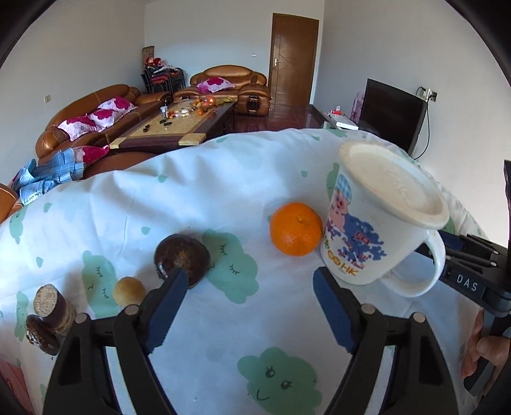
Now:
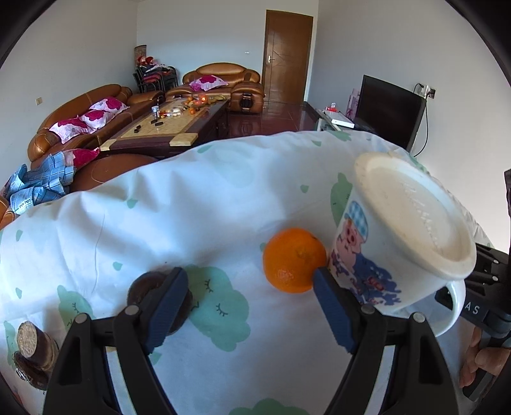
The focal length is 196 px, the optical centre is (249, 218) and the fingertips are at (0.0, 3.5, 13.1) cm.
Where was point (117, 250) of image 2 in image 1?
[147, 217]
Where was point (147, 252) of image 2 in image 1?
[173, 219]
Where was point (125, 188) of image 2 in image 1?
[154, 167]
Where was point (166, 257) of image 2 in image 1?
[189, 223]
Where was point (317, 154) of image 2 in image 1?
[315, 147]
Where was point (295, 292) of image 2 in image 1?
[297, 255]
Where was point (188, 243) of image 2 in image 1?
[208, 212]
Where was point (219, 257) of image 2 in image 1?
[234, 225]
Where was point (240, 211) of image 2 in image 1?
[251, 189]
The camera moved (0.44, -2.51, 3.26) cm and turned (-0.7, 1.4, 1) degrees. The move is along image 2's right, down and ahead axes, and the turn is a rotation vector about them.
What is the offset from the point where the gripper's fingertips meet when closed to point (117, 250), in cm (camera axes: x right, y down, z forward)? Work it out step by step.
In image 1: (147, 217)
Lens distortion: too large to triangulate
Depth ≈ 12.0 cm
Right of the camera ≈ -9.7 cm
Down from the camera ≈ 2.4 cm
From the fingertips = (right, down, depth) − fingertips = (-9.7, 2.4, 12.0) − (0.0, 3.5, 13.1) = (-9.7, -1.1, -1.1) cm
Between the fingers? no
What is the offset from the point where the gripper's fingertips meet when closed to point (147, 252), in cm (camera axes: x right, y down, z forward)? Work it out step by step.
In image 1: (173, 219)
Lens distortion: too large to triangulate
Depth ≈ 12.8 cm
Right of the camera ≈ -7.4 cm
Down from the camera ≈ 2.5 cm
From the fingertips = (right, down, depth) − fingertips = (-7.4, 2.5, 12.8) − (0.0, 3.5, 13.1) = (-7.4, -1.0, -0.3) cm
Between the fingers? no
